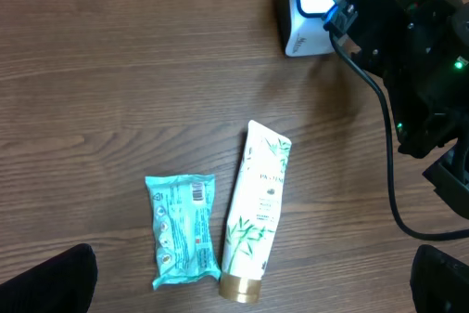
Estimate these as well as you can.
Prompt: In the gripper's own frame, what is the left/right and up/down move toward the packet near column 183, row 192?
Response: Left: 81 mm / down: 131 mm

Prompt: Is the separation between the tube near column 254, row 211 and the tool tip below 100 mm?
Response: No

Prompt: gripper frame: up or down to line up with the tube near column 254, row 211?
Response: Down

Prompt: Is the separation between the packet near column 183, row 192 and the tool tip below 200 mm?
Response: No

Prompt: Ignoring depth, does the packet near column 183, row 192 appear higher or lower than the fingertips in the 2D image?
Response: Higher

